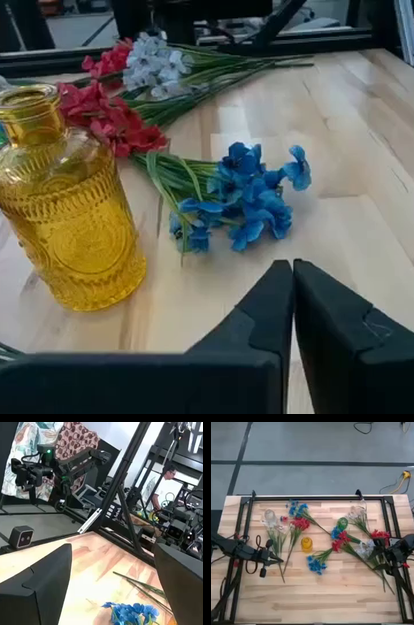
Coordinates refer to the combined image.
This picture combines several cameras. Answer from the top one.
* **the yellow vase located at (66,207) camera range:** 0.192 metres
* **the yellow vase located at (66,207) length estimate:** 0.133 metres
